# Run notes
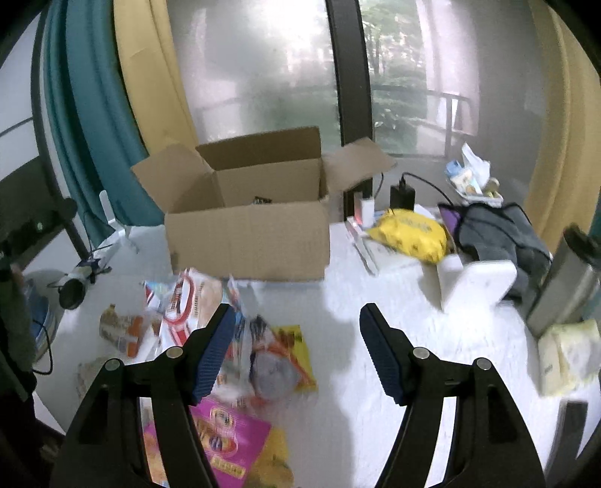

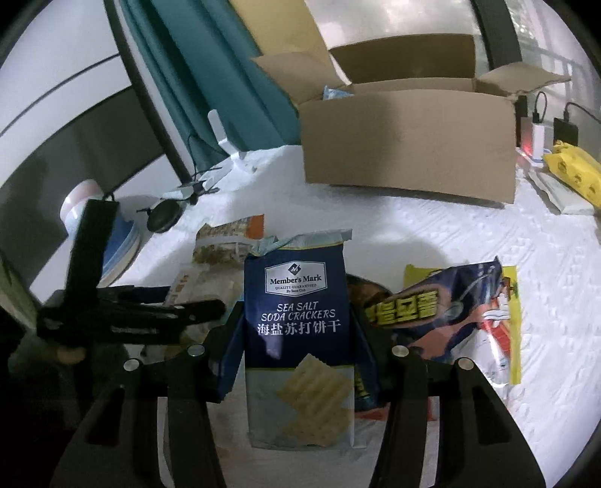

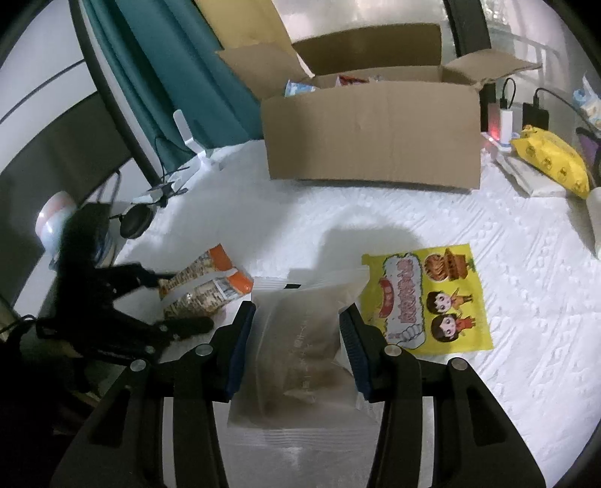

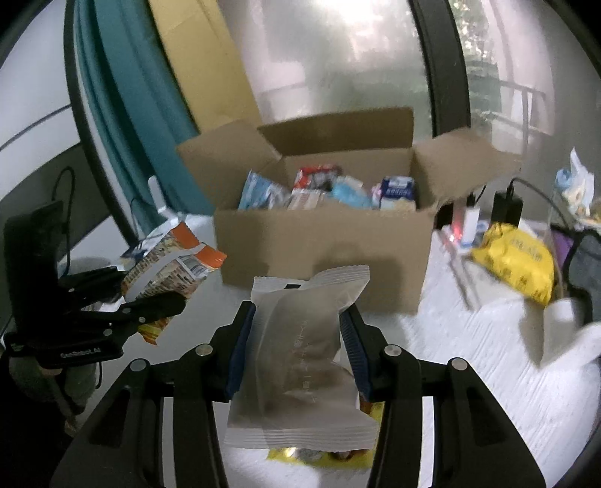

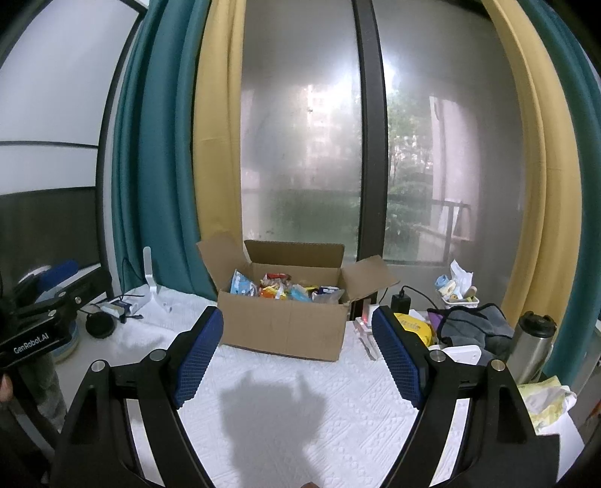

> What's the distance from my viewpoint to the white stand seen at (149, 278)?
roughly 61.3 cm
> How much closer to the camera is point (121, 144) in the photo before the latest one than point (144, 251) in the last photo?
14.7 cm
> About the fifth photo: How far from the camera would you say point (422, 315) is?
roughly 54.8 cm
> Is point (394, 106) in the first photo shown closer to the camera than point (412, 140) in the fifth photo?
yes
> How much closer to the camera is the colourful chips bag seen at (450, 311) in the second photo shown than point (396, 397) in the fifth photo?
21.5 cm
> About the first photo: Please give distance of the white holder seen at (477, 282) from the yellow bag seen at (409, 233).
roughly 15.0 cm
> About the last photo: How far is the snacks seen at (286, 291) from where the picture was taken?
roughly 50.5 cm
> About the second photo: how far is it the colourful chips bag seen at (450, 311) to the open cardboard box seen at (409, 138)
roughly 18.3 cm
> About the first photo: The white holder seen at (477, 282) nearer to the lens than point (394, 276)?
yes
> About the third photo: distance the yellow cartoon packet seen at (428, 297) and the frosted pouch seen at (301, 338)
roughly 9.9 cm
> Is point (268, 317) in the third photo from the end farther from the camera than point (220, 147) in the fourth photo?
no
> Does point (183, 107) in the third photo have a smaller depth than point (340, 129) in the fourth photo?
no
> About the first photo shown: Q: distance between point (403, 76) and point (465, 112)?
roughly 17.5 cm
